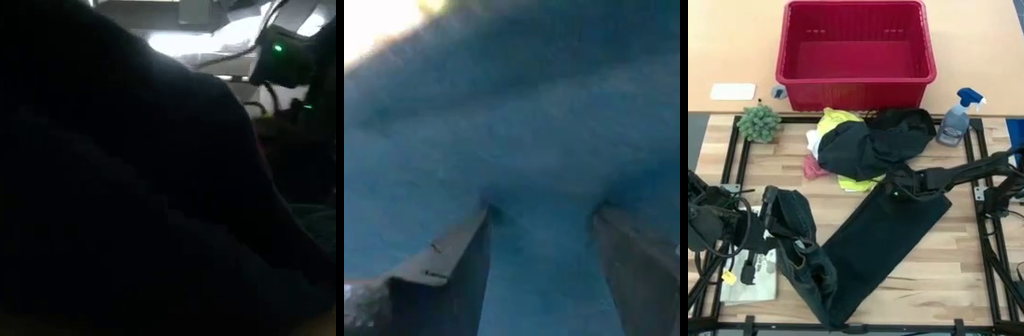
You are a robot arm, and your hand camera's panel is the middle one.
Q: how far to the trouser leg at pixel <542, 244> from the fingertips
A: 1.3 cm
